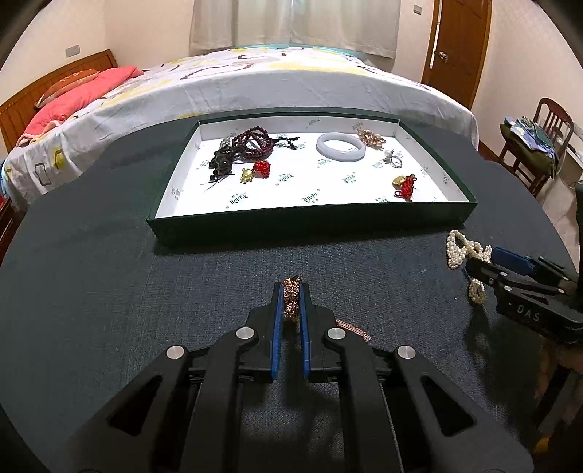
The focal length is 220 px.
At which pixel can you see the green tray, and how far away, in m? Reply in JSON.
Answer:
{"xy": [313, 222], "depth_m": 0.176}

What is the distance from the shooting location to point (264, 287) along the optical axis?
0.160 m

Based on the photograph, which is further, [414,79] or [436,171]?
[414,79]

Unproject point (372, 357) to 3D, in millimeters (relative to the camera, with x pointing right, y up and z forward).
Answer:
(26, -40, 62)

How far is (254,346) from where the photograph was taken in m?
0.072

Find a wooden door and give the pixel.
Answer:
(459,47)

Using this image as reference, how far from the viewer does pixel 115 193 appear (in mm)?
230

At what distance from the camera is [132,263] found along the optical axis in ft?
0.543

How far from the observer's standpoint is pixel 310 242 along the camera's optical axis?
0.188 m

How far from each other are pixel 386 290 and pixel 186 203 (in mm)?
204

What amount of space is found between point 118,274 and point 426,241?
0.293 metres

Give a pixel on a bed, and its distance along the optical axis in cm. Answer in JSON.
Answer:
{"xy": [276, 80], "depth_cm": 41.5}

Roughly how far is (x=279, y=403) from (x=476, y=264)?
19.4 centimetres

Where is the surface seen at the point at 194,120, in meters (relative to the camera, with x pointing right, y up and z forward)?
(-0.205, 0.241, 0.398)

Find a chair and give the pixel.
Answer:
[552,128]

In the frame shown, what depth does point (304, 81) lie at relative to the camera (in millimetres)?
419

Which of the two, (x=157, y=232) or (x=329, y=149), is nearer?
(x=157, y=232)

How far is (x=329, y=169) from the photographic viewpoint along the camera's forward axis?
25.6 cm

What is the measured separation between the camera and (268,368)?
0.061 meters

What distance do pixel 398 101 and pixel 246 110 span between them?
37.0 centimetres

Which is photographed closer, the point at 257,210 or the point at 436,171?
the point at 257,210
